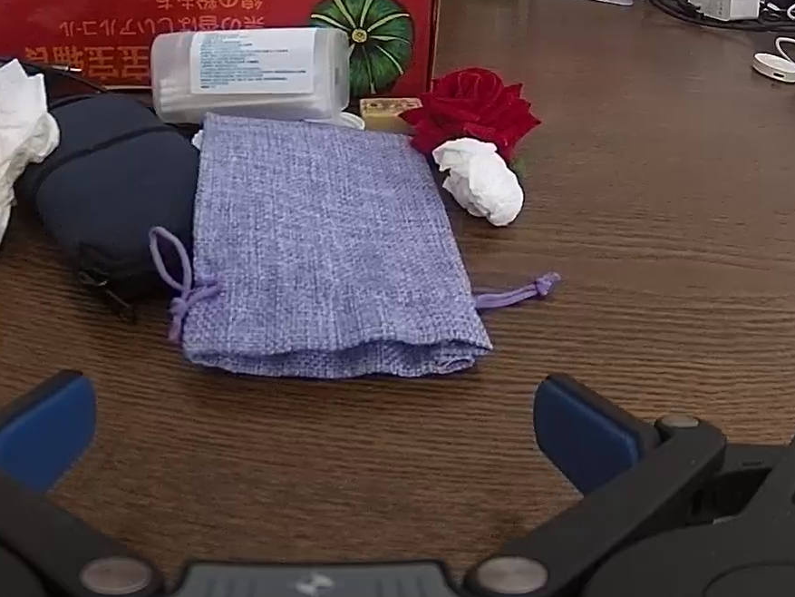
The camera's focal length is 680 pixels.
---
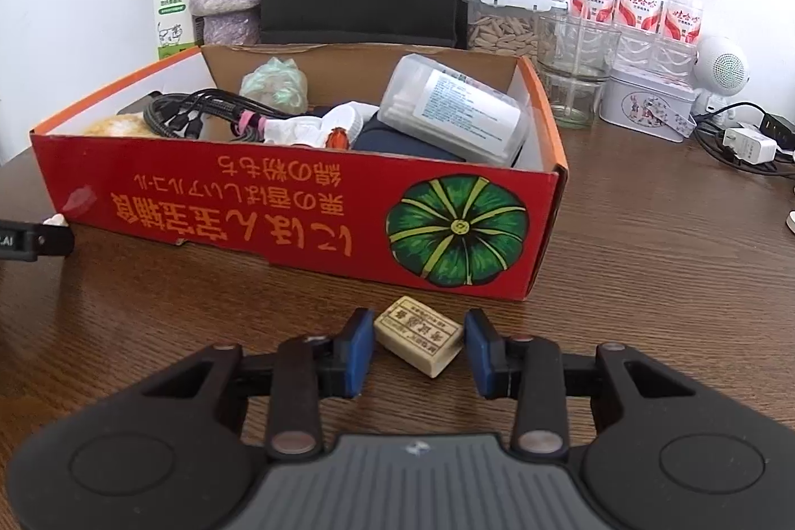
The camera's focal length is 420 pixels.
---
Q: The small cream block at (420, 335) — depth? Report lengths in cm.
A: In this image, the depth of the small cream block at (420, 335) is roughly 15.1 cm.
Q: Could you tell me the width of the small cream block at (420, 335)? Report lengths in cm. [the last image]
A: A gripper closing on the small cream block at (420, 335) needs an opening of about 2.2 cm.
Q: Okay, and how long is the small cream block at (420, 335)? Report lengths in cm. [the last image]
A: Measured end to end, the small cream block at (420, 335) is approximately 3.2 cm.
